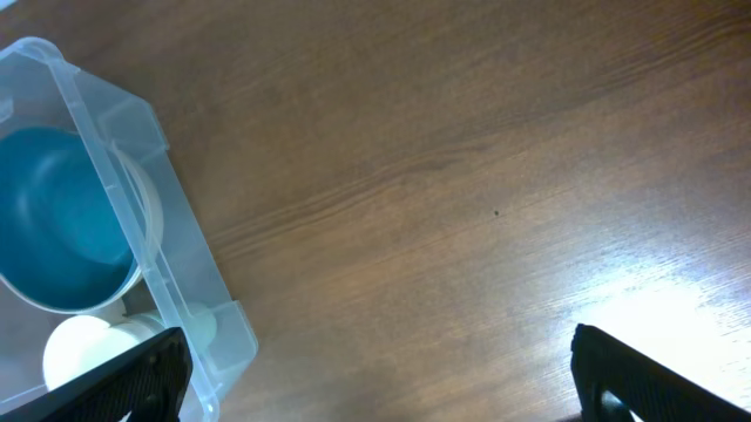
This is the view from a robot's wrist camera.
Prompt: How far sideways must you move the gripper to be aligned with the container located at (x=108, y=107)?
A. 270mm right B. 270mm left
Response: B. 270mm left

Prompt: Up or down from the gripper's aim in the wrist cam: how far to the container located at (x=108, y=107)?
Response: 7mm up

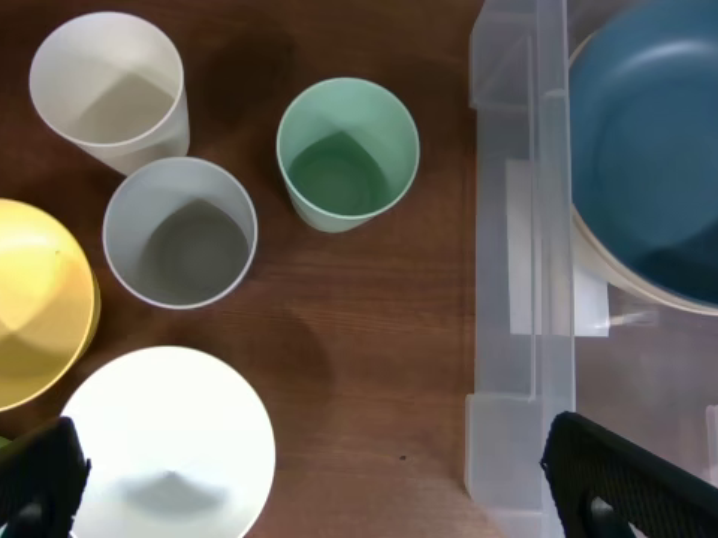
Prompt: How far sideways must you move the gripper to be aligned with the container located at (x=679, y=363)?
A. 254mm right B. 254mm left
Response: A. 254mm right

